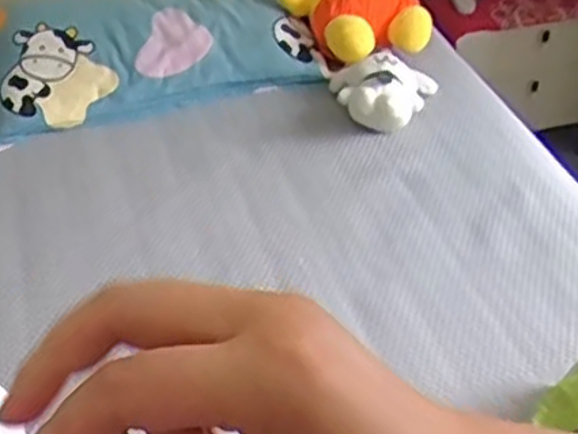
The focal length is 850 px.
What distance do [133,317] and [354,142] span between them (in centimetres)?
145.8

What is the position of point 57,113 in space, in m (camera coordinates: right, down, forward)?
(-0.453, -0.203, 1.653)

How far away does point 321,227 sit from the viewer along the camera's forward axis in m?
1.462

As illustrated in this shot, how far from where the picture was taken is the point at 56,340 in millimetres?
236

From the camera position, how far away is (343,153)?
1638mm

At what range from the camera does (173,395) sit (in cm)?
21.0

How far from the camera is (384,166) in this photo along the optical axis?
5.221 ft

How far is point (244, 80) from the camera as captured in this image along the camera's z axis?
175.8 centimetres

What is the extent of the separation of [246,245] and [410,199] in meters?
0.299

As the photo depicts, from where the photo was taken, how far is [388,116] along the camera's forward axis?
1.614 metres

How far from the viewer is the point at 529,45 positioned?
2339mm

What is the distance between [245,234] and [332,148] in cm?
28.0

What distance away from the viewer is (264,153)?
5.323 ft

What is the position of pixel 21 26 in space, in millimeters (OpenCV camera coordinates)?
(-552, -393, 1742)

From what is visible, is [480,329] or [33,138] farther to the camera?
[33,138]

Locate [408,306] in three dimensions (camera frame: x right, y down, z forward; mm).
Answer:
(185, 139, 1328)

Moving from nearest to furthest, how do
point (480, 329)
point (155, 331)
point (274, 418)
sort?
point (274, 418) → point (155, 331) → point (480, 329)

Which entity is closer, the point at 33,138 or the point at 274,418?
the point at 274,418

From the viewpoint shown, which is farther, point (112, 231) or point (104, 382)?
point (112, 231)

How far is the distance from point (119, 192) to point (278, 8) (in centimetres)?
54.8

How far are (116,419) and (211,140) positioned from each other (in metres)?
1.474

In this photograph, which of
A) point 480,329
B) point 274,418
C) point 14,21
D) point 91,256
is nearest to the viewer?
point 274,418

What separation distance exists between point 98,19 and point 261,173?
48.4 cm
